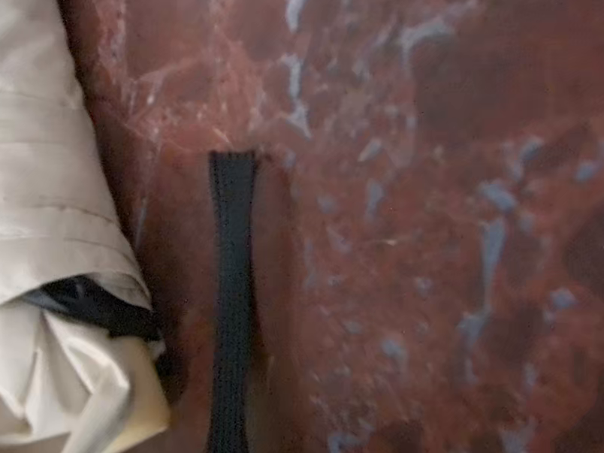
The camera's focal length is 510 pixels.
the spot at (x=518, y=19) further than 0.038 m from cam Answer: yes
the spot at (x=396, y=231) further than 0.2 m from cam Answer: no
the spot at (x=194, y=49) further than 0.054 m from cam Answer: yes
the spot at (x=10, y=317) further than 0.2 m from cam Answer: no
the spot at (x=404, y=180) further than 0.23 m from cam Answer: no
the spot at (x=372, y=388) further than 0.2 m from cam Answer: no
